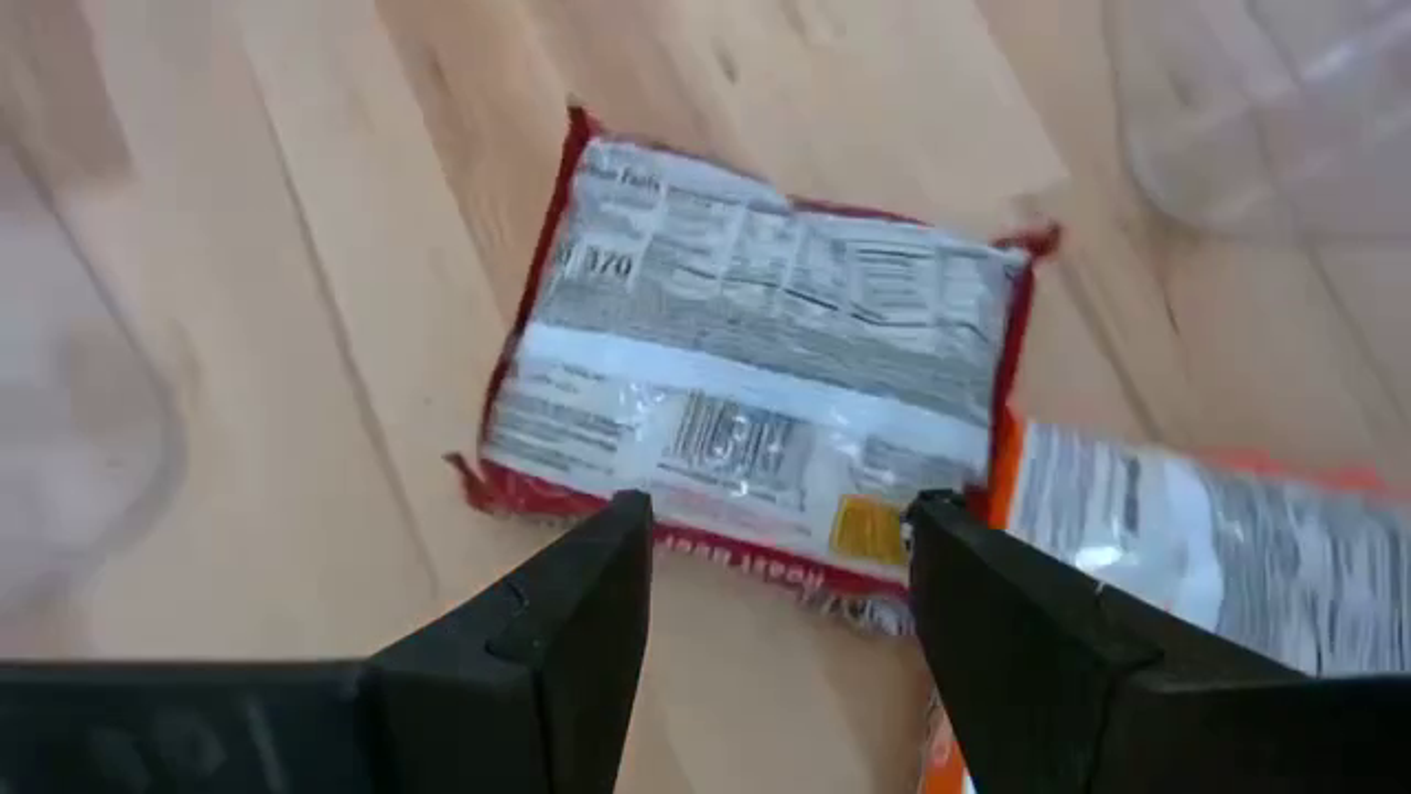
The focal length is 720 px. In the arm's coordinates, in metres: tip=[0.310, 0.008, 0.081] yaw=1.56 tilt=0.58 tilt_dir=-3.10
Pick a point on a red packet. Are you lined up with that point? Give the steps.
Red packet: at (759, 398)
Spot straight below the gripper: (766, 533)
Offset right in the image ≈ -0.001 m
Offset up in the image ≈ 0.026 m
Image right, in the arm's axes = (cos(yaw), sin(yaw)) = (cos(1.56), sin(1.56)) = (0.011, 1.000)
Image up, in the arm's axes = (-sin(yaw), cos(yaw)) = (-1.000, 0.011)
Move = offset right * image right + offset up * image up = -0.001 * (0.011, 1.000) + 0.026 * (-1.000, 0.011) = (-0.026, -0.001) m
New position = tip + move = (0.310, 0.008) + (-0.026, -0.001) = (0.284, 0.007) m
Length of the move = sqrt((-0.026)^2 + (-0.001)^2) = 0.026 m
Lined up (within 0.02 m)? 0.026 >= 0.02, so no
